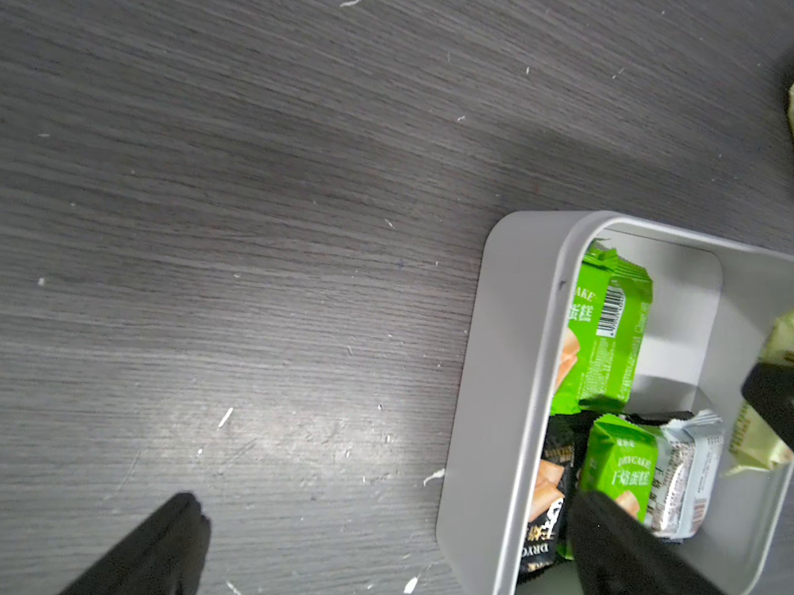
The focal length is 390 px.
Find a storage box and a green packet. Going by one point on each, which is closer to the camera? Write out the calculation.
Storage box: pixel (728, 285), depth ~ 25.2 cm
Green packet: pixel (599, 312), depth ~ 18.4 cm
Comparison: 18.4 < 25.2
Closer: green packet
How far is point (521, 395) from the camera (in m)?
0.16
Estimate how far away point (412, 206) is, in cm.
18.0
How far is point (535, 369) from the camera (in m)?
0.15
